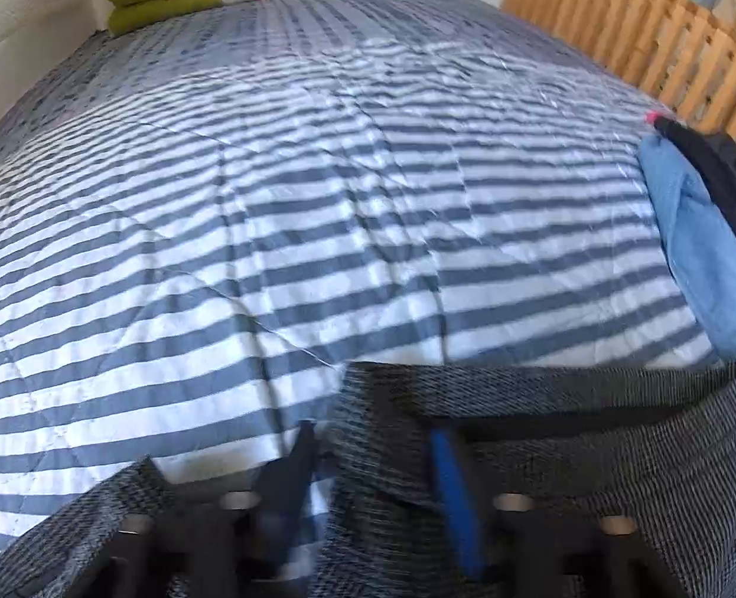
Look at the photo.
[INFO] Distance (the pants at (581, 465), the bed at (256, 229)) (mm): 172
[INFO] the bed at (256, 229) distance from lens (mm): 170
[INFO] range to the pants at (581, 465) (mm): 105
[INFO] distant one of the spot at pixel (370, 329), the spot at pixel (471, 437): spot at pixel (370, 329)
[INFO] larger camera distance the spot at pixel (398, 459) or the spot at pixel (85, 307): spot at pixel (85, 307)
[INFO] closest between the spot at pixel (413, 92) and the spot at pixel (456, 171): spot at pixel (456, 171)
